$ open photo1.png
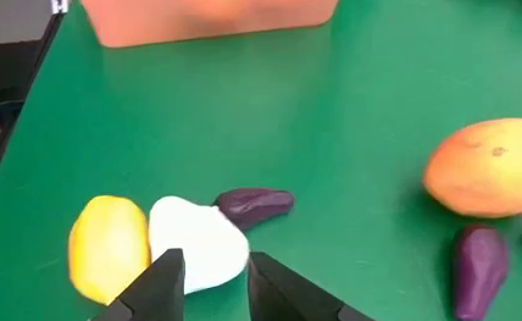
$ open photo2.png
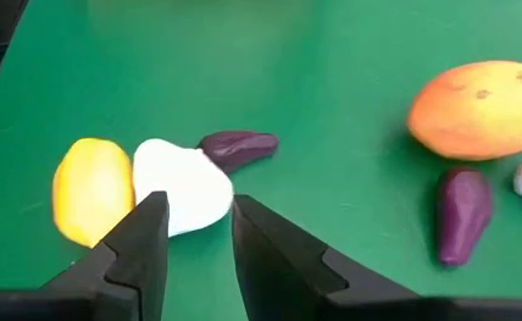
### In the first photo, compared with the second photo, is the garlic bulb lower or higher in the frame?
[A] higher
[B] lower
B

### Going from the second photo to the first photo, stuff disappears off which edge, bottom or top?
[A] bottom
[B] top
A

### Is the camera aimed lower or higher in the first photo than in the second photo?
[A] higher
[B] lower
A

